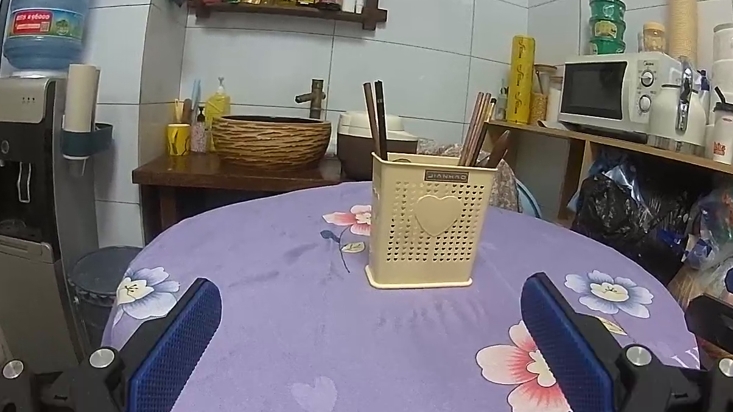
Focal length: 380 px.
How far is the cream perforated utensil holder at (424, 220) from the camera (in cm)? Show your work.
True size: about 13.4 cm
Edge pixels: (371, 219), (482, 226)
Apparent size = sqrt((482 - 371)^2 + (226 - 219)^2) = 111 px
Distance from the camera = focal length * true size / apparent size = 380 * 13.4 / 111 = 45.9 cm
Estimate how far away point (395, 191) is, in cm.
40.6
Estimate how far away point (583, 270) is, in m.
0.500
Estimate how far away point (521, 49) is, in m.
1.346
